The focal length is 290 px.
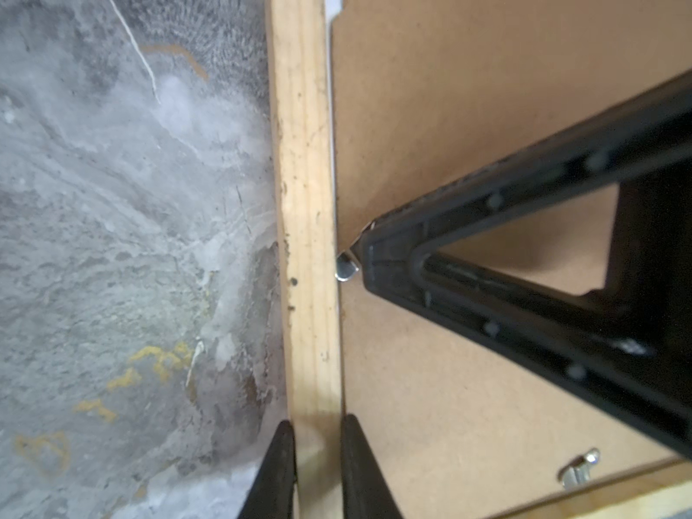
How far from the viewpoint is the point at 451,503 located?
4.82 inches

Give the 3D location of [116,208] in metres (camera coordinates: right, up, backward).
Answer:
(-0.070, 0.015, -0.083)

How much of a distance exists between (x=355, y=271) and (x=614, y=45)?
0.120 metres

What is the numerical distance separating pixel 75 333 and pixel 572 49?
0.186 meters

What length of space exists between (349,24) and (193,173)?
0.063 metres

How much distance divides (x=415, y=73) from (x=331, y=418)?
104 millimetres

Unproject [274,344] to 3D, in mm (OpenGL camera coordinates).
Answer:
(-26, -28, -101)

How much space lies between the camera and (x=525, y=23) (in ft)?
0.345

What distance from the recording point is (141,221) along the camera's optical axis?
0.085 m

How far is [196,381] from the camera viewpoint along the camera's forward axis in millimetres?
93

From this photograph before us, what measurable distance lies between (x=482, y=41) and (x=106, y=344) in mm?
151

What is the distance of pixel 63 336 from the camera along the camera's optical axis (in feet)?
0.263

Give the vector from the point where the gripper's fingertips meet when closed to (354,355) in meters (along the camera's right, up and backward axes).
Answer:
(0.013, 0.022, -0.009)

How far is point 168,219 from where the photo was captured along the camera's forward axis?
0.087m

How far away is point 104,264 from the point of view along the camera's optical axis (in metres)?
0.083

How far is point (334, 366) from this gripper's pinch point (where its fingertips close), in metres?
0.024

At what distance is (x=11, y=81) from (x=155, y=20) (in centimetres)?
4.2

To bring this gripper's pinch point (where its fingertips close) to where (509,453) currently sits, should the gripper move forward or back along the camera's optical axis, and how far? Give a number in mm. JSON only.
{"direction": "forward", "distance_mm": 36}

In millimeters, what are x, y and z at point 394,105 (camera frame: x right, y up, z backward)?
(14, 45, -94)

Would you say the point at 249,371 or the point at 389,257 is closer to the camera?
the point at 389,257

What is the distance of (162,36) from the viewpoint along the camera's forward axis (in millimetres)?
84

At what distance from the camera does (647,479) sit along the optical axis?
15.0 centimetres

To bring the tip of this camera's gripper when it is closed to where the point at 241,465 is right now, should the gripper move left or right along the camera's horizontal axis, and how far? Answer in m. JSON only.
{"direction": "left", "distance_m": 0.027}
